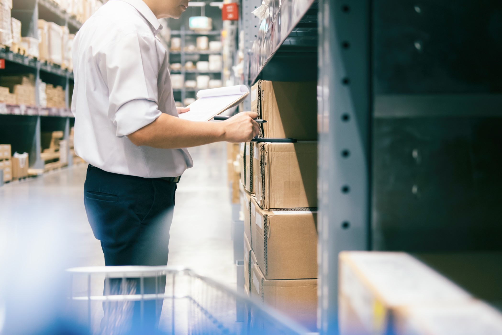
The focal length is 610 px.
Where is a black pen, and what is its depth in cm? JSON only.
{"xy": [226, 117], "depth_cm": 182.1}
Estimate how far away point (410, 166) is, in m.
1.116
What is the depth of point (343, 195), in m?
1.117
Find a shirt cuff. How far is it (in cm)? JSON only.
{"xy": [135, 116], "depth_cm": 149.3}
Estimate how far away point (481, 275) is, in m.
1.053
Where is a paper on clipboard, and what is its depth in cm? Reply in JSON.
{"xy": [214, 102], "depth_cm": 186.3}
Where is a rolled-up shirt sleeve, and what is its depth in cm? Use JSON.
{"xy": [131, 82], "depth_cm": 149.0}
